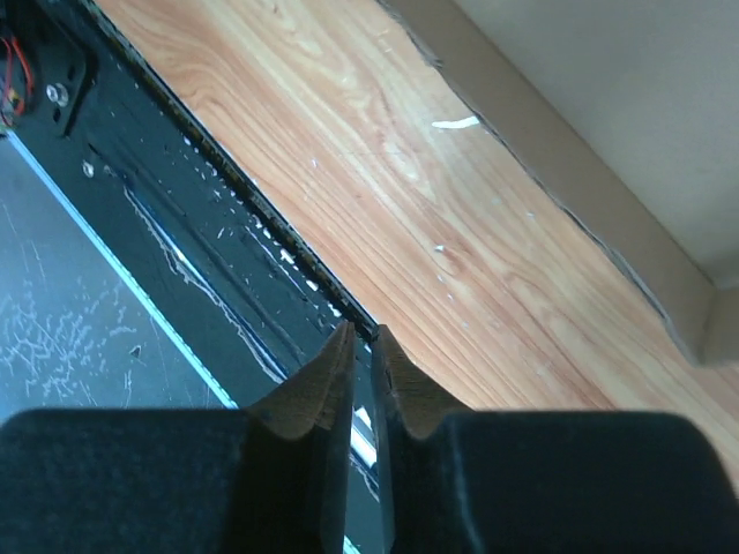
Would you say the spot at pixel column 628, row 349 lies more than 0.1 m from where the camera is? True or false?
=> True
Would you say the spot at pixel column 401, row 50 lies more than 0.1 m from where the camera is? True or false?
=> True
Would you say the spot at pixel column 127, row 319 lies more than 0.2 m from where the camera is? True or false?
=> True
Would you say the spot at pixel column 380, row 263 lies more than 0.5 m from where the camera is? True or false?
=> False
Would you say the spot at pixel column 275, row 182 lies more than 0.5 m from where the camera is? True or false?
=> False
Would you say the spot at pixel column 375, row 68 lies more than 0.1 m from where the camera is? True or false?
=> True
